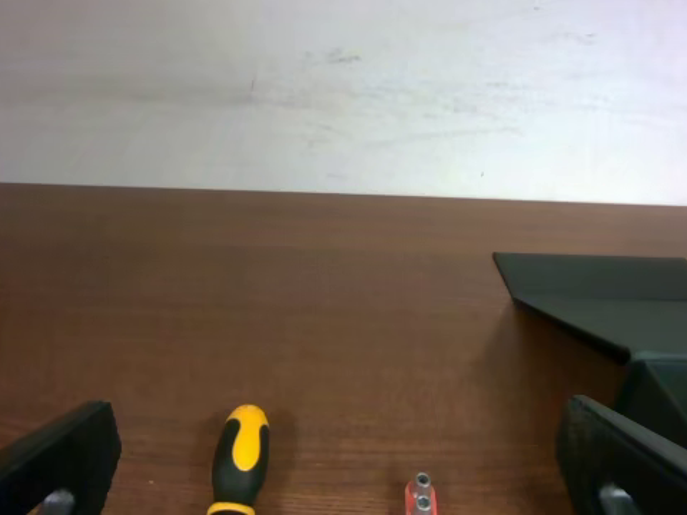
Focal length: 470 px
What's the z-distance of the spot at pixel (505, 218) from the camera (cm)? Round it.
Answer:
57cm
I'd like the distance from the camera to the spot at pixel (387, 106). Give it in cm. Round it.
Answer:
57cm
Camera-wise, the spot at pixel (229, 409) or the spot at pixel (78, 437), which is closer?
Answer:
the spot at pixel (78, 437)
